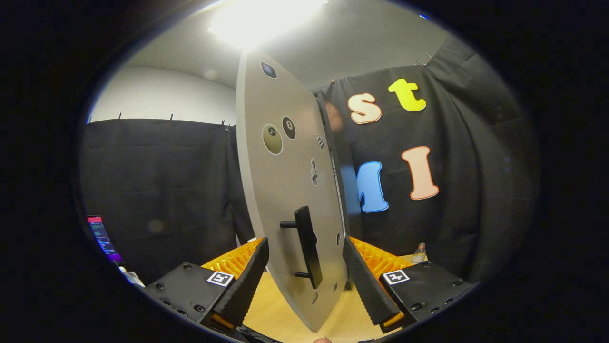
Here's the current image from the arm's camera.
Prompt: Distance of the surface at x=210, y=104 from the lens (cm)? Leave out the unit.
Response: 136.5

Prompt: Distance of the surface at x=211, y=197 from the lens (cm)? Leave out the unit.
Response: 104.7

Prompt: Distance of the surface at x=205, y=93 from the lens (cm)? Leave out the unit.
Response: 128.4

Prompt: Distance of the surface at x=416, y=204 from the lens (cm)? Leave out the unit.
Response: 63.3

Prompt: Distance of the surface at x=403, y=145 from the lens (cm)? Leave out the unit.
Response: 66.3

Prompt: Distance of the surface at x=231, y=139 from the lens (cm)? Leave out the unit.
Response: 126.9

